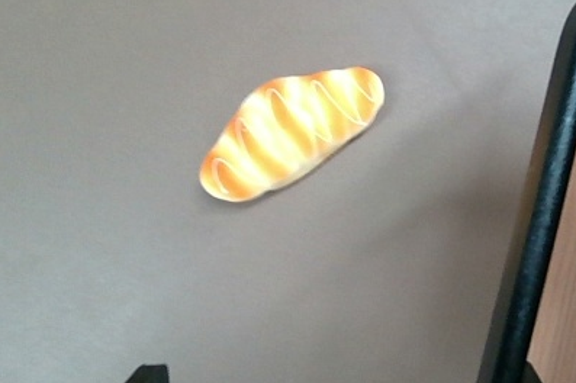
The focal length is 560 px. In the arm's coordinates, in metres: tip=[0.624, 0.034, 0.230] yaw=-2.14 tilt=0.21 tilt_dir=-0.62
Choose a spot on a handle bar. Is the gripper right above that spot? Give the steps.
Handle bar: at (544, 229)
Where the gripper would land: (349, 258)
Gap right in the picture ≈ 0.049 m
Gap up in the picture ≈ 0.036 m
Picture right, in the arm's axes = (cos(yaw), sin(yaw)) = (cos(-2.14), sin(-2.14)) = (-0.539, -0.842)
Picture up, in the arm's axes = (-sin(yaw), cos(yaw)) = (0.842, -0.539)
Move = gap right · picture right + gap up · picture up = 0.049 · (-0.539, -0.842) + 0.036 · (0.842, -0.539) = (0.004, -0.061) m
Target = tip + move = (0.624, 0.034) + (0.004, -0.061) = (0.628, -0.027) m
Distance to move = √(0.004² + (-0.061)²) = 0.061 m
Lined up (within 0.02 m)? 0.061 ≥ 0.02, so no
